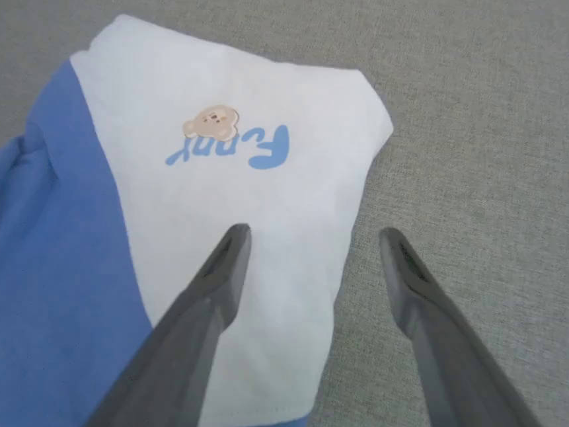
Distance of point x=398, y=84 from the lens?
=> Maybe 19.4 centimetres.
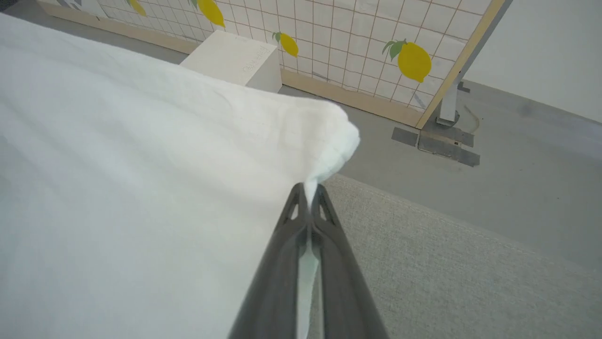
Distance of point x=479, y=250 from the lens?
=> Maybe 19.9 centimetres.
